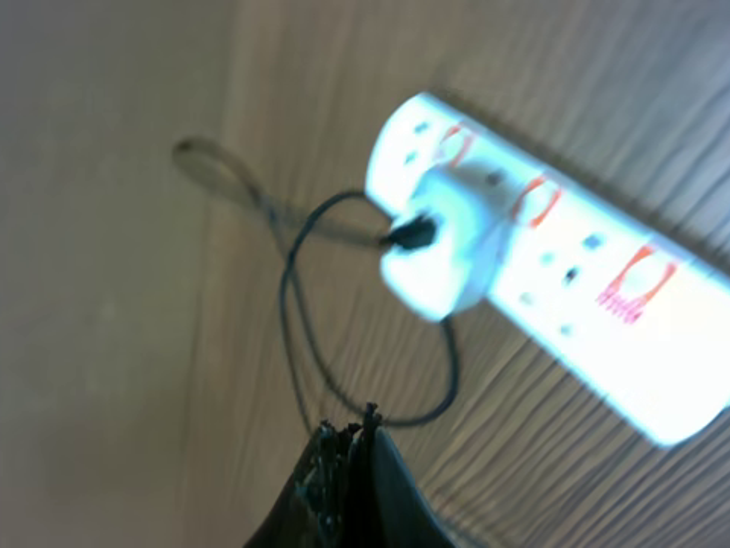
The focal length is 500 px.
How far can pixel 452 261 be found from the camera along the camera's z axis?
0.722 ft

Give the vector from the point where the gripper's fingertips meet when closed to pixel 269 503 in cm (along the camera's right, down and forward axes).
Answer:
(-11.2, 23.8, 49.0)

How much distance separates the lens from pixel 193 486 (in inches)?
32.64

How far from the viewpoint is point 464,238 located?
21.4 cm

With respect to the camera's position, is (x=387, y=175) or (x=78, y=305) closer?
(x=387, y=175)

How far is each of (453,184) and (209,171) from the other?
393mm

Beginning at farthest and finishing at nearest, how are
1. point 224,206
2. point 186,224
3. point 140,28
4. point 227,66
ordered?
1. point 186,224
2. point 224,206
3. point 227,66
4. point 140,28

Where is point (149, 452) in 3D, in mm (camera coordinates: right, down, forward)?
(-359, 298, 817)

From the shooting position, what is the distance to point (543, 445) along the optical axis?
27.0 cm

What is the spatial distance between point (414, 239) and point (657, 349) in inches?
4.16

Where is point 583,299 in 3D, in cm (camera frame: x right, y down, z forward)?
(9.3, 1.1, 21.0)

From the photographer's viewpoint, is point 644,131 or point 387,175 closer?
point 644,131

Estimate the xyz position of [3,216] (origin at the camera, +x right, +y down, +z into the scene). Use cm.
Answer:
(-33.3, -5.3, 44.8)

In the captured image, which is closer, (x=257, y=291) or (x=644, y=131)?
(x=644, y=131)

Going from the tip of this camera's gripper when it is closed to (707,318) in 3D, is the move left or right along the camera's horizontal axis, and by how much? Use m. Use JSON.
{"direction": "right", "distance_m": 0.122}

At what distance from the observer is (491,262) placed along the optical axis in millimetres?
234

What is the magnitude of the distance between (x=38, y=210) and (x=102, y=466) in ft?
1.591

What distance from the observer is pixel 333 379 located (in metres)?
0.423

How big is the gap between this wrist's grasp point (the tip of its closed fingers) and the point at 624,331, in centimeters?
14.8

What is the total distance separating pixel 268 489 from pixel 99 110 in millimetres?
443

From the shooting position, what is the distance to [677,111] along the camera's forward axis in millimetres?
193

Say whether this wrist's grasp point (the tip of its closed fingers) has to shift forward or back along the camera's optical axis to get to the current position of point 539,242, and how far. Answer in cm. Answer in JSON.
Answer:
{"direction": "forward", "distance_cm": 12.5}

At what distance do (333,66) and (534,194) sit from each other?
7.73 inches

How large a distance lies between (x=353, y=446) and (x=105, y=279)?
1.824ft

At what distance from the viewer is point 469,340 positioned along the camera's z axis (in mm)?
298

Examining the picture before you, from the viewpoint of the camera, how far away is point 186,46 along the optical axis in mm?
442

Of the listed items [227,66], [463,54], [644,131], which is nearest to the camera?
[644,131]
